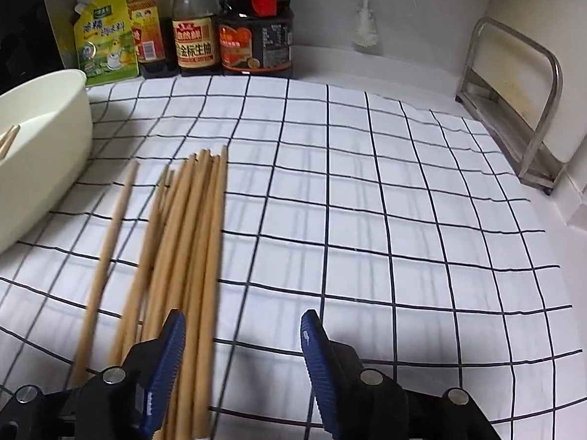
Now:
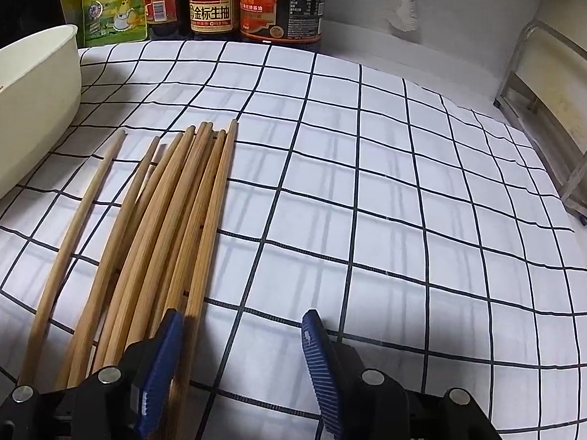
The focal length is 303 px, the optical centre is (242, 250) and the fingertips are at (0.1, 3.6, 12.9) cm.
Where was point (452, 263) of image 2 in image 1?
[411, 238]
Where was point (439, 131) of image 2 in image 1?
[398, 133]
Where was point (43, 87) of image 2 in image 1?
[68, 127]
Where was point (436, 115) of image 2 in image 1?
[396, 119]
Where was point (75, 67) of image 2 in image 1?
[86, 107]
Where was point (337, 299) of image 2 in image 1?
[318, 279]
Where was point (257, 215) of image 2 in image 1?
[252, 218]
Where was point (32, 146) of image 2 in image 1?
[61, 177]
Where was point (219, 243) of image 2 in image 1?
[224, 241]
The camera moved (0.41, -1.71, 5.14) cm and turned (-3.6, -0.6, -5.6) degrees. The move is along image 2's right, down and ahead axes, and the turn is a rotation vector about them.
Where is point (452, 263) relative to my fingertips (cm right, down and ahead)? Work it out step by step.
Match in image 1: (411, 238)
Lens distortion: too large to triangulate
Depth by eye ≈ 15.0 cm
Right of the camera ≈ 12.6 cm
Down from the camera ≈ 0.8 cm
Offset = (right, down, depth) - fingertips = (12.6, 0.8, 15.0) - (0.1, 3.6, 12.9) = (12.5, -2.8, 2.1) cm
If I closed now, would that point be between the fingertips? no
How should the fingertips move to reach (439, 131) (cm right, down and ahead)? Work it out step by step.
Match in image 1: (398, 133)
Lens distortion: too large to triangulate
Depth by eye ≈ 21.7 cm
Right of the camera ≈ 17.9 cm
Down from the camera ≈ -10.8 cm
Offset = (right, down, depth) - fingertips = (17.9, -10.8, 21.7) - (0.1, 3.6, 12.9) = (17.8, -14.4, 8.8) cm
If I closed now, would that point be between the fingertips? no
